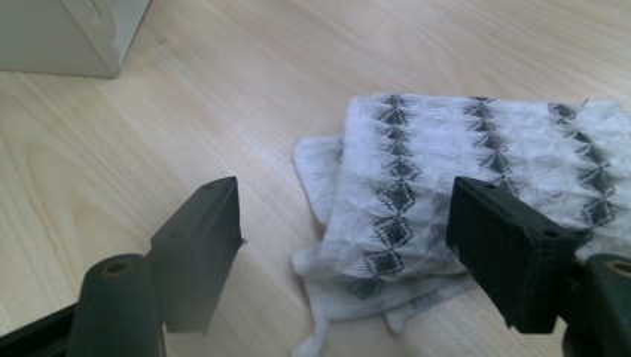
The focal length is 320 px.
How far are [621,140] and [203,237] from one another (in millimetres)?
139

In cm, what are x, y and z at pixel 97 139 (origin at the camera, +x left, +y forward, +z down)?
(10.1, 14.9, -1.8)

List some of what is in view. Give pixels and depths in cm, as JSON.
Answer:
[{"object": "cloth", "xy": [462, 162], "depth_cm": 12.7}]

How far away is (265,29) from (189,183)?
10.2 centimetres

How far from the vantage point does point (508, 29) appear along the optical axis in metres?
0.192

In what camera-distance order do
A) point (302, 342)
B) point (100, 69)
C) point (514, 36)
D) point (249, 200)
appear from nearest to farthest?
1. point (302, 342)
2. point (249, 200)
3. point (100, 69)
4. point (514, 36)

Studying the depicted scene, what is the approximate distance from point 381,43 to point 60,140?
17.0 centimetres

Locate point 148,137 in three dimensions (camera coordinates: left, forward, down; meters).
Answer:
(0.078, 0.151, -0.019)

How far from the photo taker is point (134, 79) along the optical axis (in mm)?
166

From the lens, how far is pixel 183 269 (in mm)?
65

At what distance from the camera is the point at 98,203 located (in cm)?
13.5

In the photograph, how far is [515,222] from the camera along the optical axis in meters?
0.071

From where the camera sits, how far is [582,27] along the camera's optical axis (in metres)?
0.194

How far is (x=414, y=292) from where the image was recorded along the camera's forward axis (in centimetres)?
12.3

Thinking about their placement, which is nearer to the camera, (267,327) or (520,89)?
(267,327)

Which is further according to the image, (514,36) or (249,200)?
(514,36)

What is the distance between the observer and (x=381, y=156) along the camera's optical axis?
128 millimetres

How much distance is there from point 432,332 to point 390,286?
0.022m
